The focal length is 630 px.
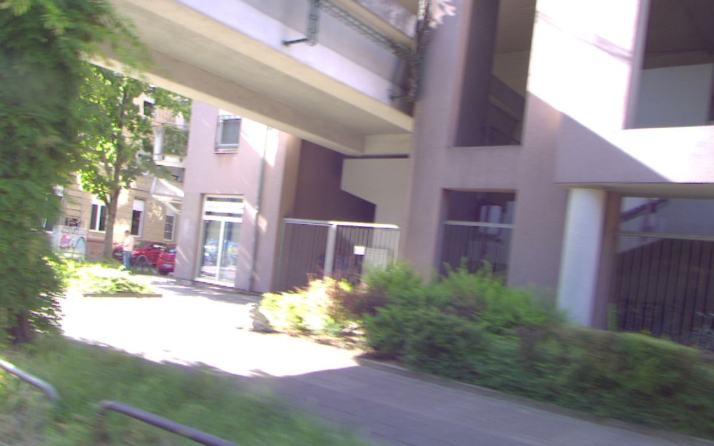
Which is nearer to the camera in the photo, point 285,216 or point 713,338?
point 713,338

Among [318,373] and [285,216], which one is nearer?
[318,373]

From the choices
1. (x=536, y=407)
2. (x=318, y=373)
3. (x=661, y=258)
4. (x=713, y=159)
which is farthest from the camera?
(x=661, y=258)

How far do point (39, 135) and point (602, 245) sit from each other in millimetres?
8424

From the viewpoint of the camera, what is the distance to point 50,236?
6.12m

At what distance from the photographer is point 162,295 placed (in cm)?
1376

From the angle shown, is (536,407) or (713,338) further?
(713,338)

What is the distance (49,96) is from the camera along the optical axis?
20.9 ft

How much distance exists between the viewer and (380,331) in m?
8.35

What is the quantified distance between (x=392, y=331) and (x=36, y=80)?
4.99 metres

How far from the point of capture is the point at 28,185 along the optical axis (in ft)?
19.7

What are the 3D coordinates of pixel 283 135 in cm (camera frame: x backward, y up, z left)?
(-1774, 230, 207)

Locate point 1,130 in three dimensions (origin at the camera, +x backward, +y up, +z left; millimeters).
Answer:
(-5840, 847, 3358)

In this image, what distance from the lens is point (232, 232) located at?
1926 cm

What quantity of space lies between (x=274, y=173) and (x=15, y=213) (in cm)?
1185

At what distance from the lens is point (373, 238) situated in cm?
2208

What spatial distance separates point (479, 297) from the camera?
9468 millimetres

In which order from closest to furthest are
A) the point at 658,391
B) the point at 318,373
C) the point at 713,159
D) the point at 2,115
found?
the point at 2,115
the point at 658,391
the point at 318,373
the point at 713,159

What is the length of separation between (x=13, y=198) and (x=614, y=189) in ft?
28.1

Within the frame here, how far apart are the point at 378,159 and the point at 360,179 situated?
2.88ft

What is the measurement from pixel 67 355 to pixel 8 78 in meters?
2.60

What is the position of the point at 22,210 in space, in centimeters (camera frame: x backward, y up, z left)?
(-626, 12, 342)

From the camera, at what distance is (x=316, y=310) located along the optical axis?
941cm
